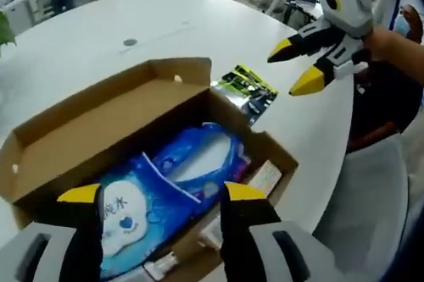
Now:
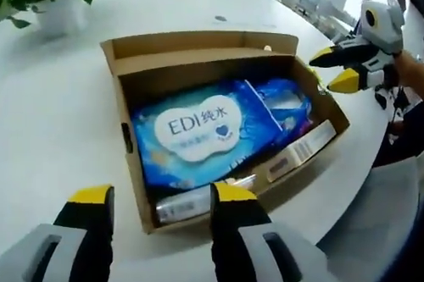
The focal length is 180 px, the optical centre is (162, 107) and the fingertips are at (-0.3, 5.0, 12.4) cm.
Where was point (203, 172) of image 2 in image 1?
[122, 262]
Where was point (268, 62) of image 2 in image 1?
[173, 113]
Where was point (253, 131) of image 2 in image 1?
[162, 213]
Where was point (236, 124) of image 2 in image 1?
[140, 212]
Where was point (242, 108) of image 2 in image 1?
[144, 190]
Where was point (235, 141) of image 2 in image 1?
[143, 229]
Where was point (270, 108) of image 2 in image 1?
[179, 182]
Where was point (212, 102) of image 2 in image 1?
[110, 193]
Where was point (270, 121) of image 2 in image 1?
[182, 197]
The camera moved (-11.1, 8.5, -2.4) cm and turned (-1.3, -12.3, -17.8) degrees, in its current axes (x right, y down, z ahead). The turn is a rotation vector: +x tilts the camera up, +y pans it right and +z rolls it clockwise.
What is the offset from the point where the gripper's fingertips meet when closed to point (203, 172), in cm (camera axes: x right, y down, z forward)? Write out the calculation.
Match in image 1: (122, 262)
Lens distortion: too large to triangulate
Depth by eye ≈ 18.2 cm
Right of the camera ≈ 4.5 cm
Down from the camera ≈ 7.1 cm
From the fingertips = (right, down, depth) - fingertips = (4.5, 7.1, 18.2) - (-0.3, 5.0, 12.4) = (4.8, 2.1, 5.8) cm
Would the fingertips close on that exact spot? no
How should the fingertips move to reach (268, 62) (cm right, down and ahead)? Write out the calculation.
Match in image 1: (173, 113)
Lens distortion: too large to triangulate
Depth by eye ≈ 23.2 cm
Right of the camera ≈ 16.1 cm
Down from the camera ≈ -6.8 cm
From the fingertips = (right, down, depth) - fingertips = (16.1, -6.8, 23.2) - (-0.3, 5.0, 12.4) = (16.4, -11.8, 10.8) cm
Would the fingertips close on that exact spot? no
